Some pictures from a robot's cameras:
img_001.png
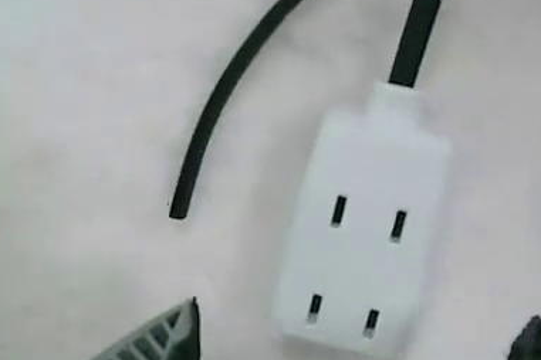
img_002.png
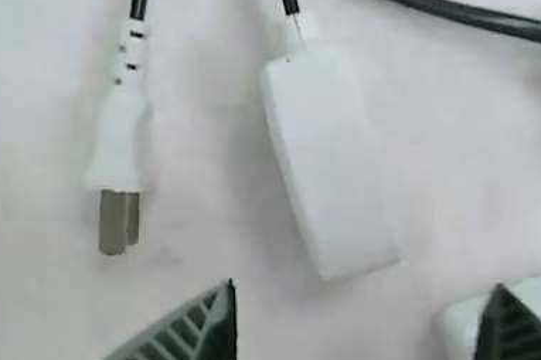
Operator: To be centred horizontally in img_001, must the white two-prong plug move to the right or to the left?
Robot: left
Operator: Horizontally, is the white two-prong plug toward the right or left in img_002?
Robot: left
